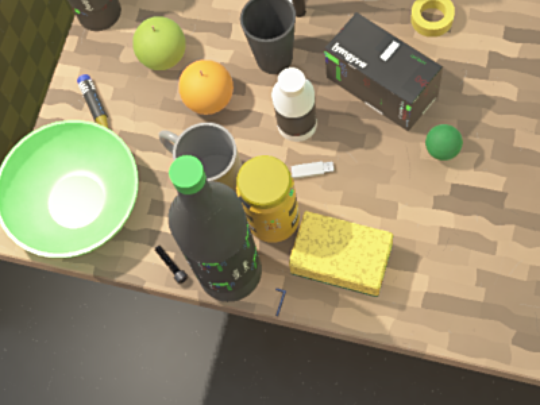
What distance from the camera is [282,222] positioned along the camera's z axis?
1045 mm

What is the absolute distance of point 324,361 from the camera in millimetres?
1710

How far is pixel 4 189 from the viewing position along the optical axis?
1.120 meters

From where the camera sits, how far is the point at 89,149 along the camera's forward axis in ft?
3.777

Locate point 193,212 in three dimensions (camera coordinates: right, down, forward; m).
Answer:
(-0.071, 0.009, 0.869)

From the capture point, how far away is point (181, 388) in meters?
1.714

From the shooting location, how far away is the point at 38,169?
1150 millimetres

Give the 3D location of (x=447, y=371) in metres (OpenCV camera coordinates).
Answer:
(0.315, 0.302, 1.684)

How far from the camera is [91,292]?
179.5 cm

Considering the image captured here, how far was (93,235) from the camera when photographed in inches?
44.00

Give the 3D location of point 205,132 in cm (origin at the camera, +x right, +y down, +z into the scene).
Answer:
(-7.5, -8.1, 108.7)

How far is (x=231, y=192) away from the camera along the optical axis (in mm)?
919
